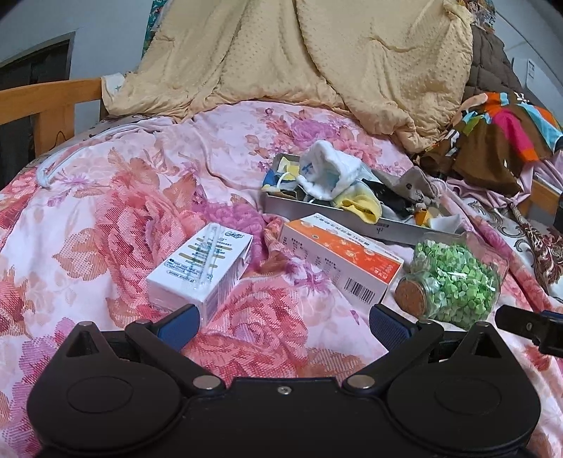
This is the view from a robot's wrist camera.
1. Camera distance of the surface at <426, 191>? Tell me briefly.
The surface at <426, 191> sits 40.5 centimeters from the camera.
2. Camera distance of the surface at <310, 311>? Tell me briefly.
The surface at <310, 311> sits 22.1 centimeters from the camera.
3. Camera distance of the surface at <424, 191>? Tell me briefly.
The surface at <424, 191> sits 40.5 centimeters from the camera.
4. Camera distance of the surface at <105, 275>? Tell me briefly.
The surface at <105, 275> sits 15.9 centimeters from the camera.
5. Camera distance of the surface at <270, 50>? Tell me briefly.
The surface at <270, 50> sits 70.4 centimeters from the camera.
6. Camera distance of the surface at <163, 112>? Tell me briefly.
The surface at <163, 112> sits 56.8 centimeters from the camera.
